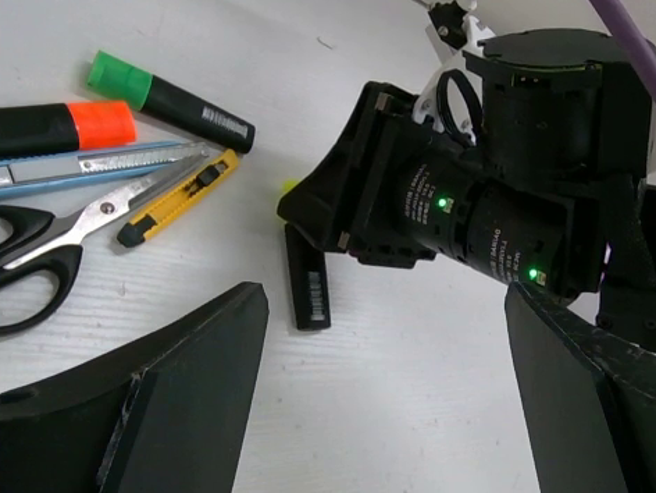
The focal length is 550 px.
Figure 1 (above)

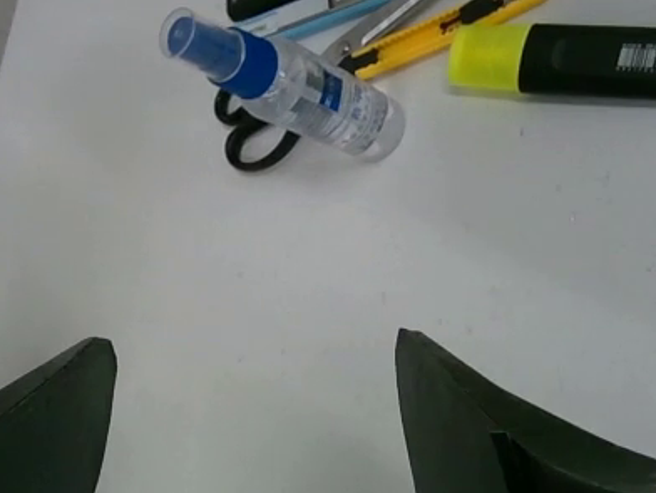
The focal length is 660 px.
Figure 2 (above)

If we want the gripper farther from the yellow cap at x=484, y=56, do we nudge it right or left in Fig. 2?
Left
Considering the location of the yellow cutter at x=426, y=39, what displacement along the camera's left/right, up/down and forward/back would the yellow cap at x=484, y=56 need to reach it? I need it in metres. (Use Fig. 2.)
0.017 m to the left, then 0.017 m up, then 0.030 m forward
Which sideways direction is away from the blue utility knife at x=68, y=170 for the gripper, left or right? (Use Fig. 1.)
Right
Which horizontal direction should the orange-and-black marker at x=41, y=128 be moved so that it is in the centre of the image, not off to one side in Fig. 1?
Right
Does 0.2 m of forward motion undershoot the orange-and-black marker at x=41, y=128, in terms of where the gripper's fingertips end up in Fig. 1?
Nope
